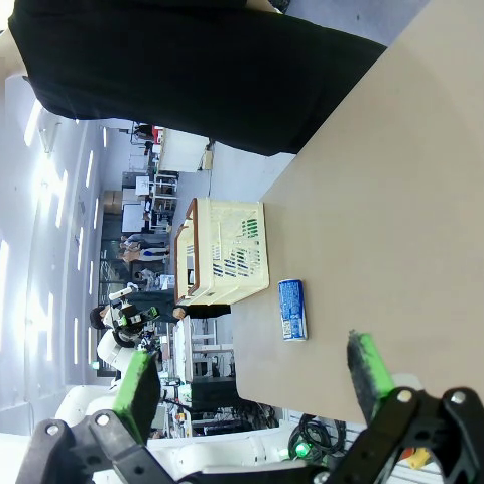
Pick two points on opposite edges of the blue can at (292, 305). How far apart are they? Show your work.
Actual span: about 12.9 cm
Endpoints: (290, 279), (295, 339)
Span in pixels = sqrt((295 - 290)^2 + (339 - 279)^2) = 60 px
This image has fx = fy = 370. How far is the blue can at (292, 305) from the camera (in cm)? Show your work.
Depth = focal length * actual span / span in pixels = 370 * 12.9 / 60 = 79.5 cm
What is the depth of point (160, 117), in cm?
72.4
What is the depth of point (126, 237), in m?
5.221
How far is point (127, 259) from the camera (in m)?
5.166
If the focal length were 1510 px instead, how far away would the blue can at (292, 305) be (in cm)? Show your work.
Depth = focal length * actual span / span in pixels = 1510 * 12.9 / 60 = 324.6 cm
